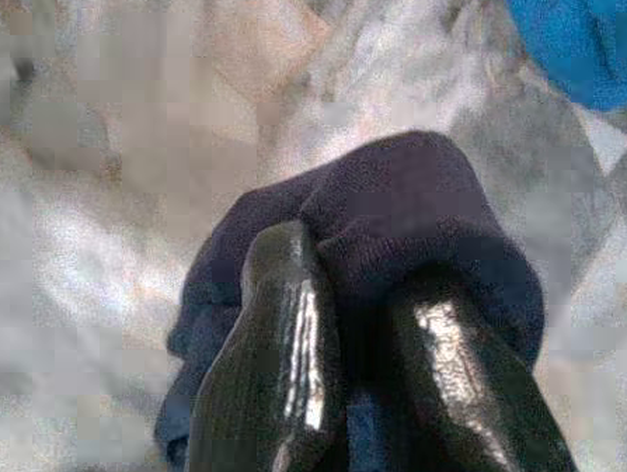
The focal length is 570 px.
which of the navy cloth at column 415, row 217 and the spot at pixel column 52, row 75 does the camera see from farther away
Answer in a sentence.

The spot at pixel column 52, row 75 is farther.

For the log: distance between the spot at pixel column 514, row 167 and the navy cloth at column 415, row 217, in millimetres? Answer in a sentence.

It comes to 946 millimeters.

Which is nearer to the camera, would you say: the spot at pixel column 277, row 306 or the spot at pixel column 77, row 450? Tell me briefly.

the spot at pixel column 277, row 306

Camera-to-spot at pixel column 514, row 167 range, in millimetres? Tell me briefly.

Maybe 955 millimeters.

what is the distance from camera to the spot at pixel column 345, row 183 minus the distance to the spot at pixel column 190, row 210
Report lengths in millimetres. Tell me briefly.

Close to -754 millimeters.

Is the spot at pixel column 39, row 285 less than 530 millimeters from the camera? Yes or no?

no

